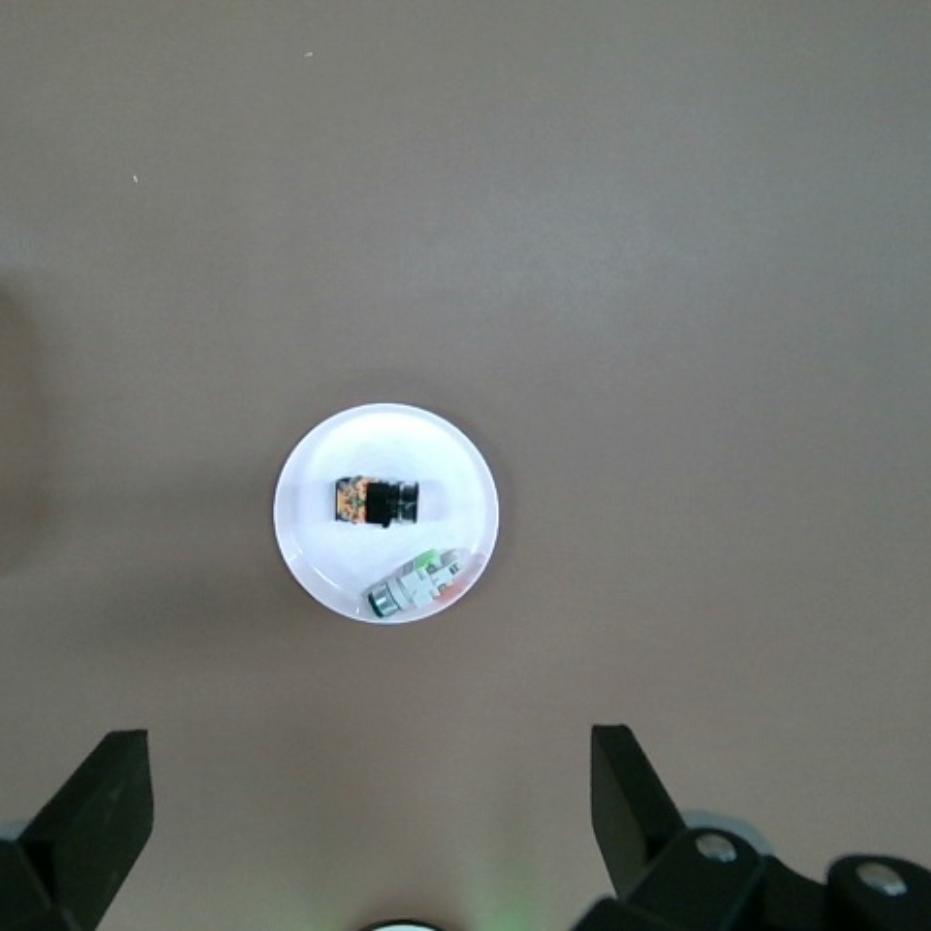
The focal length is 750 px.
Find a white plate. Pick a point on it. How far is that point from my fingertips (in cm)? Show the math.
Where the fingertips would meet: pixel (369, 741), depth ≈ 16.4 cm
White plate: pixel (386, 441), depth ≈ 62.3 cm
Forward = object depth − fingertip depth = 62.3 − 16.4 = 45.9 cm
Right of the fingertips ≈ -1.6 cm
Down from the fingertips ≈ -8.2 cm
Straight-line distance = √(forward² + right² + down²) = √(45.9² + (-1.6)² + (-8.2)²) = 46.7 cm
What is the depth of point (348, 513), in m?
0.604
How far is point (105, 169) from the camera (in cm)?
59.3
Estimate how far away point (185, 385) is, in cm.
61.9
